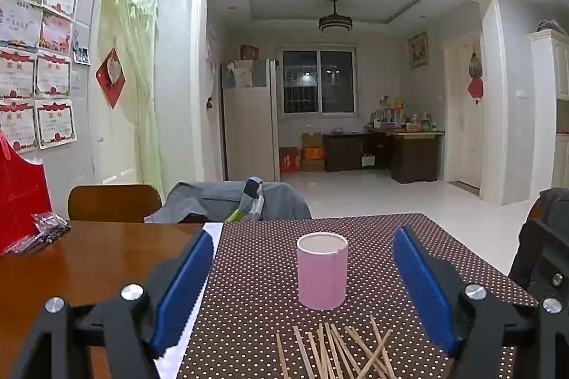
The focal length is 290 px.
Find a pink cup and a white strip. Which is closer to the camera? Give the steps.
Pink cup: pixel (322, 253), depth ≈ 41.9 cm
White strip: pixel (168, 365), depth ≈ 28.7 cm
Compare the depths: 28.7 < 41.9
Closer: white strip
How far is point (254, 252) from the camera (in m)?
0.650
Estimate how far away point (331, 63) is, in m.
4.896
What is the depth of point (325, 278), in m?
0.426
